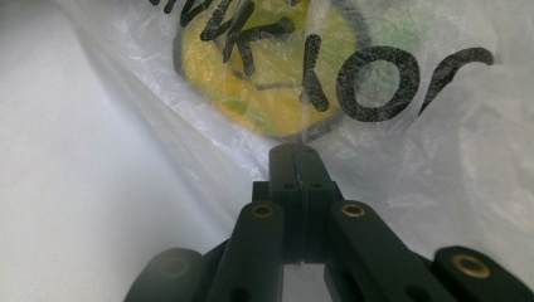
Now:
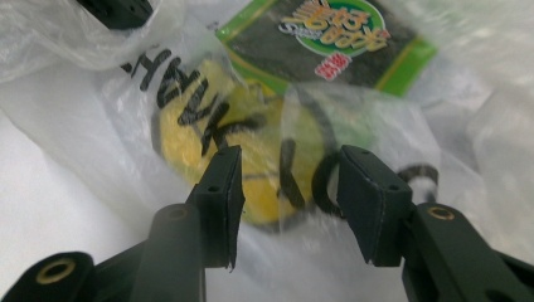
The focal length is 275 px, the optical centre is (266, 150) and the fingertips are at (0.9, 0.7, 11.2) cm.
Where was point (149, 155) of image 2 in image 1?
[169, 73]
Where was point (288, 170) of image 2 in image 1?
[312, 70]
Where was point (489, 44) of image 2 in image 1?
out of view
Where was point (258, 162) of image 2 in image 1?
[283, 70]
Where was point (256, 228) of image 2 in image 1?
[276, 140]
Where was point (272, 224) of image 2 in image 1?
[295, 134]
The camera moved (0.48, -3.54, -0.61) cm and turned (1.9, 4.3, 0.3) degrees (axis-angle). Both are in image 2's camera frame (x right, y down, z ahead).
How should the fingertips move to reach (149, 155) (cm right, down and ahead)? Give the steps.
In image 1: (169, 73)
Lens distortion: small
With the camera's turn undone = (169, 73) rotated by (-1.9, -4.3, -0.3) degrees = (146, 81)
Disparity in y = 81 - 155 = -74 px
Pixels from centre = 81 - 150 = -69 px
Depth = (focal length * move down - pixels from centre * move ahead) / disparity = (275 * (-3.54) - (-69) * (-0.61)) / (-74) = (-973.5 - 42.09) / (-74) = -1015.59 / (-74) = 13.7 cm
Right of the camera = (x - centre x) * depth / focal length = (149 - 266) * 13.7 / 275 = -5.8 cm
Down from the camera = (y - centre y) * depth / focal length = (155 - 150) * 13.7 / 275 = 0.2 cm
From the fingertips = (right, down, depth) - fingertips = (-5.8, 0.2, 13.7) - (0.9, 0.7, 11.2) = (-6.7, -0.5, 2.5) cm
Between the fingers? no
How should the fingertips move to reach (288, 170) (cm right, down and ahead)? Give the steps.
In image 1: (312, 70)
Lens distortion: small
With the camera's turn undone = (312, 70) rotated by (-1.9, -4.3, -0.3) degrees = (290, 80)
Disparity in y = 80 - 170 = -90 px
Pixels from centre = 80 - 150 = -70 px
Depth = (focal length * move down - pixels from centre * move ahead) / disparity = (275 * (-3.54) - (-70) * (-0.61)) / (-90) = (-973.5 - 42.7) / (-90) = -1016.2 / (-90) = 11.3 cm
Right of the camera = (x - centre x) * depth / focal length = (288 - 266) * 11.3 / 275 = 0.9 cm
Down from the camera = (y - centre y) * depth / focal length = (170 - 150) * 11.3 / 275 = 0.8 cm
From the fingertips = (right, down, depth) - fingertips = (0.9, 0.8, 11.3) - (0.9, 0.7, 11.2) = (0.0, 0.1, 0.1) cm
Between the fingers? yes
